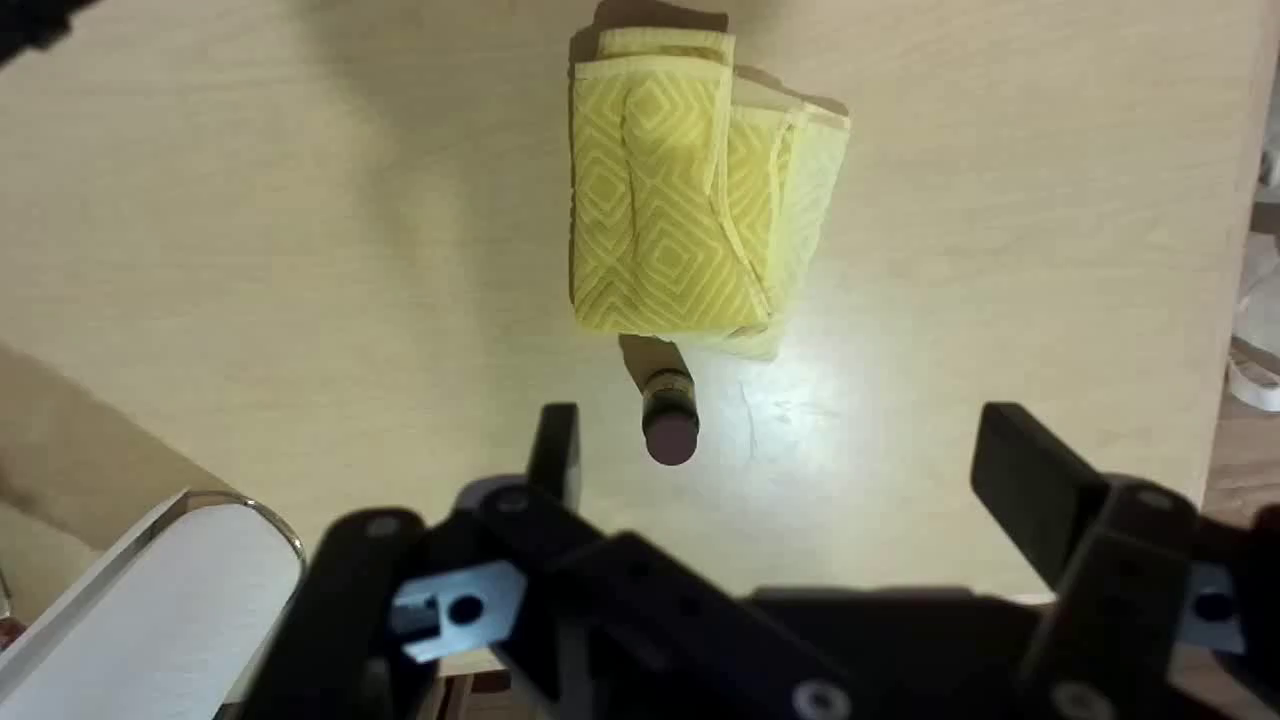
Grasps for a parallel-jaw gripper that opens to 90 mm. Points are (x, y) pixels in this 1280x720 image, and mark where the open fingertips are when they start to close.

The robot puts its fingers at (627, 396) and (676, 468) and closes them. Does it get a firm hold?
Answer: Yes

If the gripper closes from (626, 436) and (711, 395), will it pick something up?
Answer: Yes

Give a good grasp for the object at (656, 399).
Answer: [[631, 424], [710, 420]]

